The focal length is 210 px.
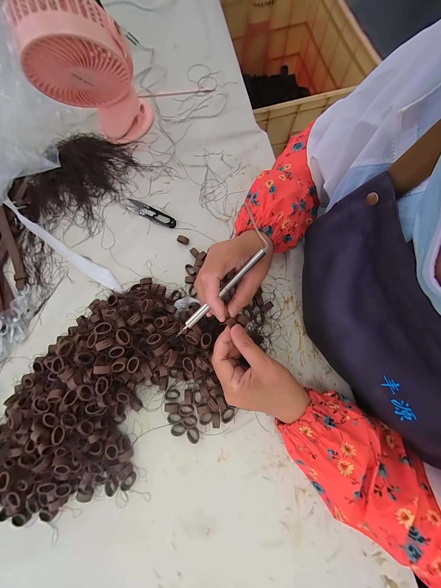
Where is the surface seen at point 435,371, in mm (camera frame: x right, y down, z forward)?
(168, 61, 161)

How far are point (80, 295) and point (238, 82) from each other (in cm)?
50.9

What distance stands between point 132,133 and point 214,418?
519mm

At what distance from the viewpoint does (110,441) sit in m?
0.278

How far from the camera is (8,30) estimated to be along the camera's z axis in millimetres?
234

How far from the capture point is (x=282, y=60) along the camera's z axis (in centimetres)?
120.7

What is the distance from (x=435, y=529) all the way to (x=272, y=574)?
0.198m

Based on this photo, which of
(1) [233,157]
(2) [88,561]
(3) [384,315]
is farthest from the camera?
(1) [233,157]

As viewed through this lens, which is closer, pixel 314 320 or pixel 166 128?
pixel 314 320

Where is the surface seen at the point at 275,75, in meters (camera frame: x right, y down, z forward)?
(0.337, -1.350, 1.269)

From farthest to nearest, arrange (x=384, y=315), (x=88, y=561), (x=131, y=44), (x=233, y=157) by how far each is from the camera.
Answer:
(x=131, y=44) → (x=233, y=157) → (x=88, y=561) → (x=384, y=315)

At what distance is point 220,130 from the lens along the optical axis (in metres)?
0.399

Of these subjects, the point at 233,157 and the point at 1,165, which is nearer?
the point at 1,165

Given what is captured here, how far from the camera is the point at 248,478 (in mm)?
280

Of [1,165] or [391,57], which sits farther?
[1,165]

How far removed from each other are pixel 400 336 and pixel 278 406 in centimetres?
13.2

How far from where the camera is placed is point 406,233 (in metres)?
0.173

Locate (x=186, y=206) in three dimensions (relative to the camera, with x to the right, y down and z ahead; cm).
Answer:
(-6.2, -15.9, 37.3)

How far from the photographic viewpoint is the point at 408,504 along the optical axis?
188 mm

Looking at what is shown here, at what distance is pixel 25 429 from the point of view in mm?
265

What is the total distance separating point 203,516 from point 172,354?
22.3cm

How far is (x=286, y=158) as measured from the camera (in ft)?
1.022

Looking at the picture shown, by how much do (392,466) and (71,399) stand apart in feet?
1.216
